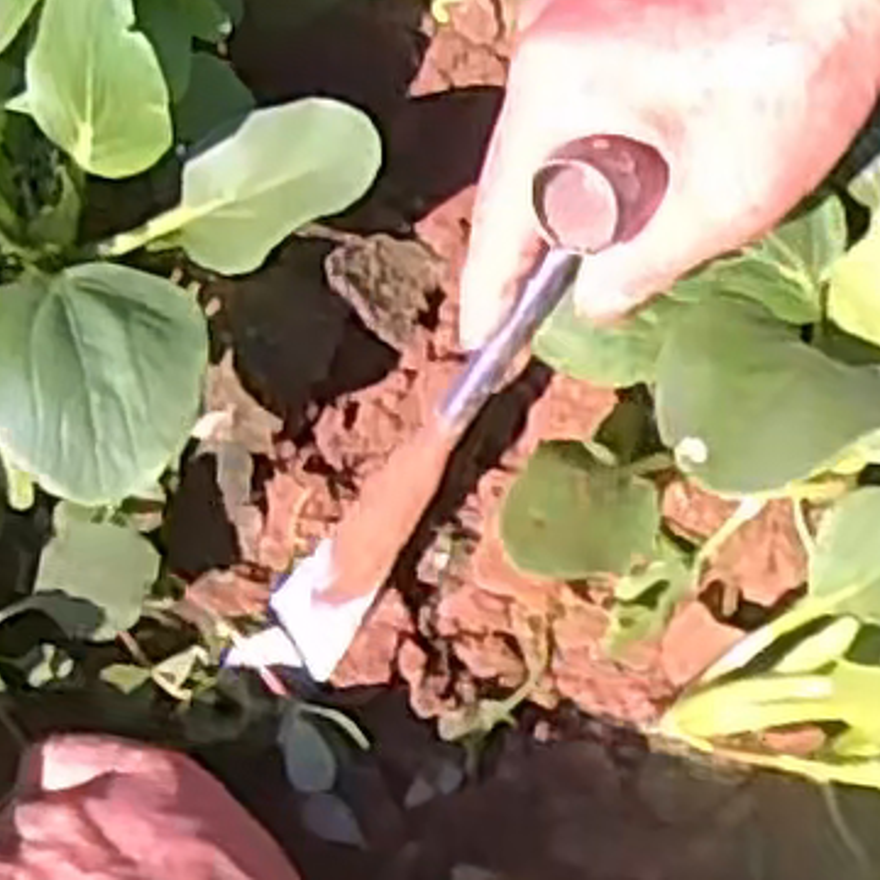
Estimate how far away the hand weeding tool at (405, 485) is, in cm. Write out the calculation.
Edge pixels: (633, 140), (259, 676)
True size parallel to the image plane ≈ 16.8 cm
Size in the image = sqrt((633 - 259)^2 + (676 - 140)^2) = 654 px
Focal length ≈ 1580 px
Distance from the camera = focal length * true size / size in the image = 1580 * 16.8 / 654 = 40.6 cm
